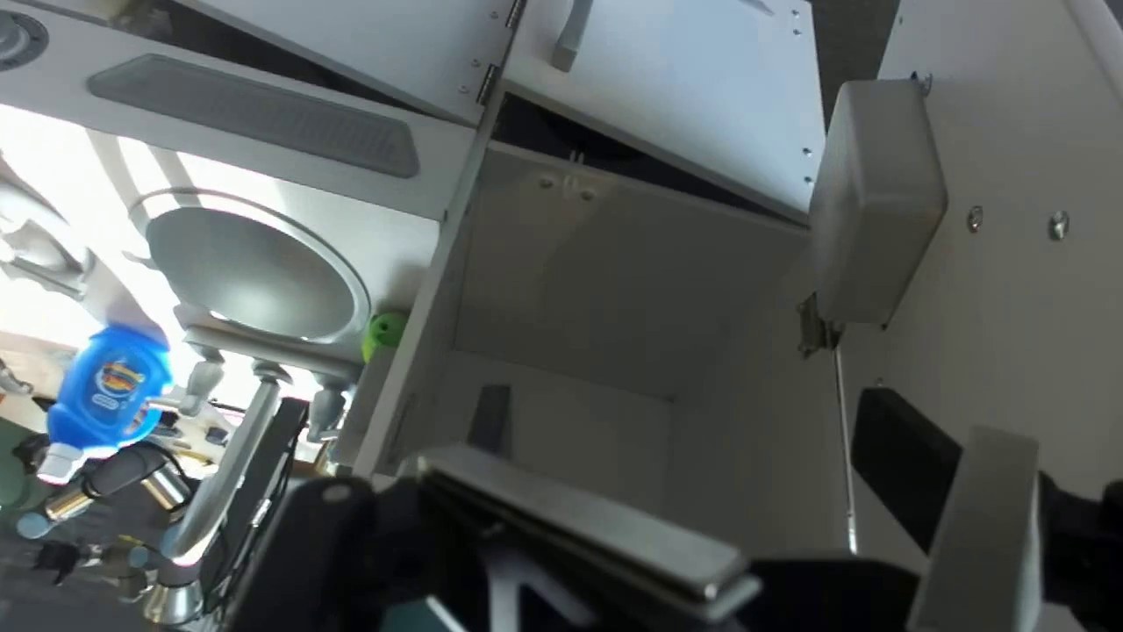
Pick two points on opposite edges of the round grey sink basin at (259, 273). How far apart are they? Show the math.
Real size ≈ 14.8 cm
Edge pixels: (151, 254), (359, 294)
Apparent size = √((359 - 151)² + (294 - 254)²) = 212 px
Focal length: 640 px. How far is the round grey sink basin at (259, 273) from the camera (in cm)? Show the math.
Depth = focal length × real size / apparent size = 640 × 14.8 / 212 = 44.7 cm
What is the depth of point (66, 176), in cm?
39.6
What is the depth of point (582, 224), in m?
0.480
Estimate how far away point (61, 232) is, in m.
0.434
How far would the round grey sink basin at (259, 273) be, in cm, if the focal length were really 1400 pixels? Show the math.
Depth = focal length × real size / apparent size = 1400 × 14.8 / 212 = 97.7 cm
